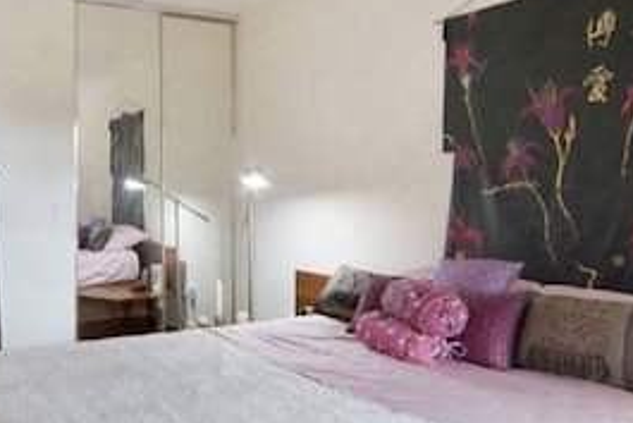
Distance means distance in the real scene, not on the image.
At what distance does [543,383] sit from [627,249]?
27.2 inches

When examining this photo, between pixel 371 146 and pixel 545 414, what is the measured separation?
6.47 feet

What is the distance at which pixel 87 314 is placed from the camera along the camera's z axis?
4.08 m

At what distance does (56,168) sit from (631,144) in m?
3.11

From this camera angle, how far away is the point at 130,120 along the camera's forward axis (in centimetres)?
418

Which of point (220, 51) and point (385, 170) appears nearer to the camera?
point (385, 170)

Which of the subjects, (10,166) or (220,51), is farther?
(220,51)

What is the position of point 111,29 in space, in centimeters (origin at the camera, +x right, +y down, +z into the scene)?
(-143, -126, 409)

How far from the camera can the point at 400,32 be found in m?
3.47

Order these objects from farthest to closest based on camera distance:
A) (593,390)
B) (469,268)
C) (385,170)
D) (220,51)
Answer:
(220,51) > (385,170) > (469,268) > (593,390)

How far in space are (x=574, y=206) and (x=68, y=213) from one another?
2887 millimetres

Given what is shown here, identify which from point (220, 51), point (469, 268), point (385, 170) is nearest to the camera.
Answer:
point (469, 268)

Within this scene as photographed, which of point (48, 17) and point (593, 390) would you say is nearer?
point (593, 390)

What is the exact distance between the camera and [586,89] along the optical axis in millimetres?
2708

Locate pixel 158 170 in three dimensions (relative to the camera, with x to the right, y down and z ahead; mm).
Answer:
(-1138, -294, 4314)

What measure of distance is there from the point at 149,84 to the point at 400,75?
1.80m

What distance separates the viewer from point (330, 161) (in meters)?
3.91

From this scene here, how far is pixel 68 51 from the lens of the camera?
387 cm

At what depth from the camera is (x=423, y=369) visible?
7.86ft

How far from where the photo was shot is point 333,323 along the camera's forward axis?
3.05 meters

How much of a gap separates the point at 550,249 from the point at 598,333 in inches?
24.0

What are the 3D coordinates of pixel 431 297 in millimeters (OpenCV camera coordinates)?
(416, 326, 2603)

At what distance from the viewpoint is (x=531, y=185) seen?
290cm
